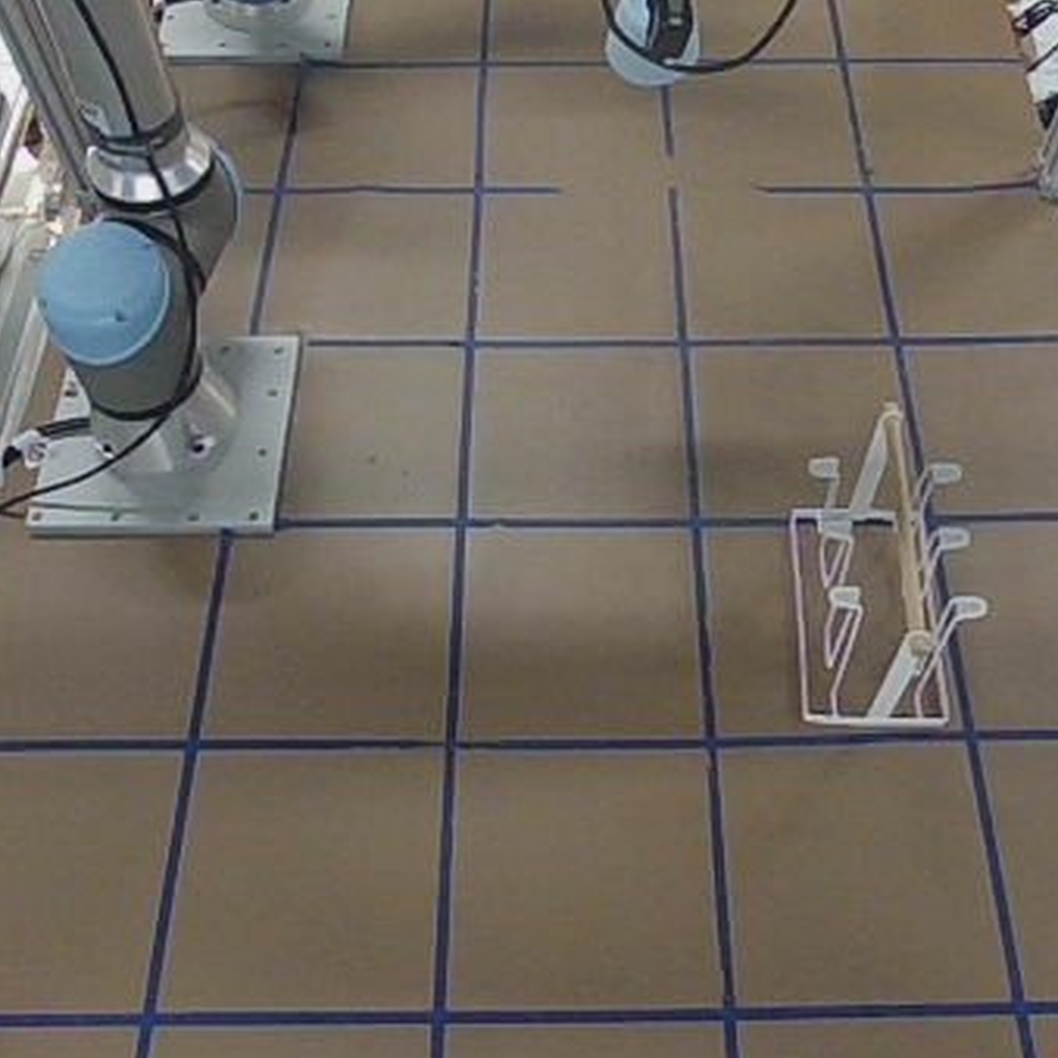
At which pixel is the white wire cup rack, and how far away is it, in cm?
(872, 631), 111.7 cm
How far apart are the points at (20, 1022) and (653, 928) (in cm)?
52.8
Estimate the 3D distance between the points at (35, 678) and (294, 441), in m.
0.350
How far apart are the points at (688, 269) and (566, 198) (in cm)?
18.8
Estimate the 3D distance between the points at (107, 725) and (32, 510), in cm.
26.3
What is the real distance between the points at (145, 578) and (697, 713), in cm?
56.4
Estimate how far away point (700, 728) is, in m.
1.069
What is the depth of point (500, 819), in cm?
103.1
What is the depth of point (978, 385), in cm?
126.6
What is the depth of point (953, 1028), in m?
0.937
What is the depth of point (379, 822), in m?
1.028
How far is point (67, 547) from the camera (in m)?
1.170
